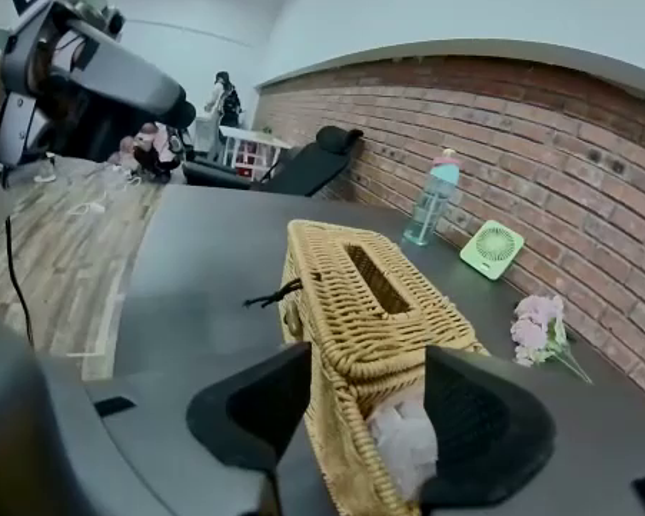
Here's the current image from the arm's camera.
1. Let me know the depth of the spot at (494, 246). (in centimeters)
Its depth is about 50 cm.
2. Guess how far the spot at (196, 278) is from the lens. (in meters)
About 0.28 m.
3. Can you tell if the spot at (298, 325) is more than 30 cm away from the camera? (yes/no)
No.
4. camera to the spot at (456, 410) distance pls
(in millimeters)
Looks like 62 mm.
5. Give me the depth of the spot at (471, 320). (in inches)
Close to 12 in.
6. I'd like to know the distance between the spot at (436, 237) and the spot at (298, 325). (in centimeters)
Best guess: 67 cm.
